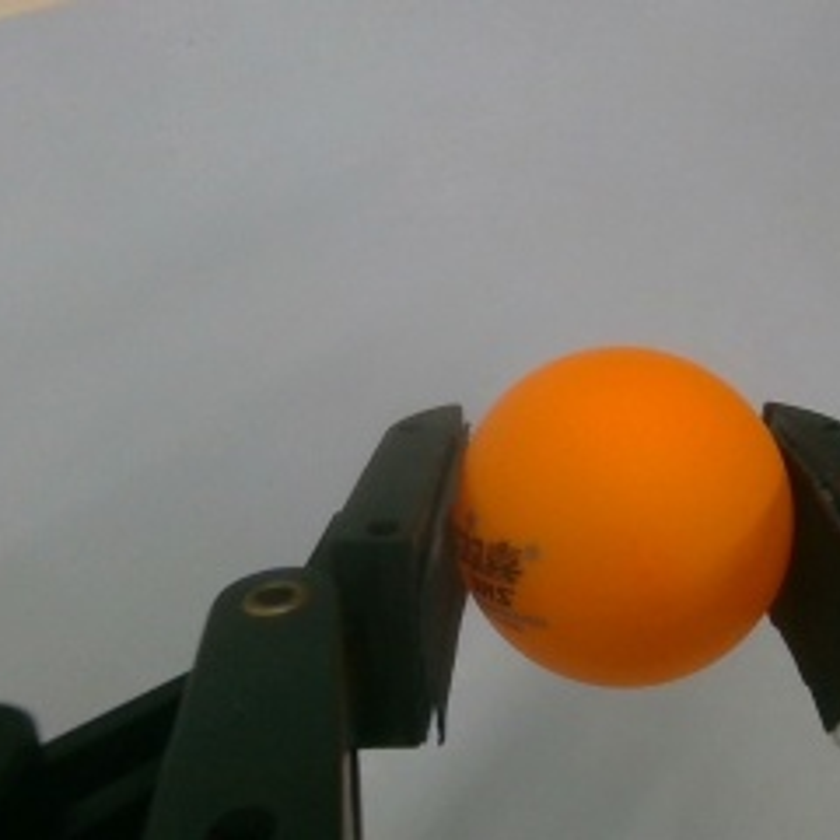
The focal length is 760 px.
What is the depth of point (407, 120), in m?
0.272
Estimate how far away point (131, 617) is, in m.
0.169
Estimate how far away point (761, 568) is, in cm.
7.0
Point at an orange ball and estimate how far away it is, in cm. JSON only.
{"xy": [624, 498], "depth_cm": 6.1}
